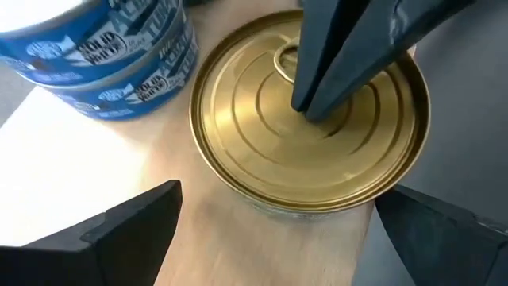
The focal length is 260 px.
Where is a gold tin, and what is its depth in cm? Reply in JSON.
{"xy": [307, 168], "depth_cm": 8.6}
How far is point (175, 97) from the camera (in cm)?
13.7
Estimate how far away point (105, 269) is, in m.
0.061
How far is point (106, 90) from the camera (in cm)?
11.2
